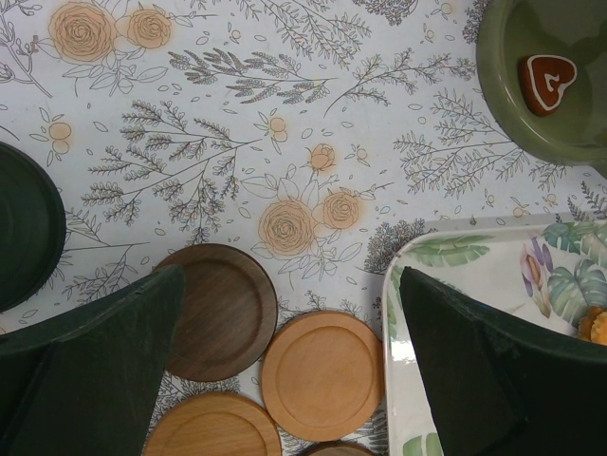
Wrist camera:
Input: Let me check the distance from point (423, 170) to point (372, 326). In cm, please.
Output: Approx. 12.1 centimeters.
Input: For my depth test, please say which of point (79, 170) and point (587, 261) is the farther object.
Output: Point (587, 261).
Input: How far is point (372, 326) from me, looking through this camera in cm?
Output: Approx. 26.7 centimeters.
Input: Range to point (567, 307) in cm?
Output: Approx. 29.1 centimeters.
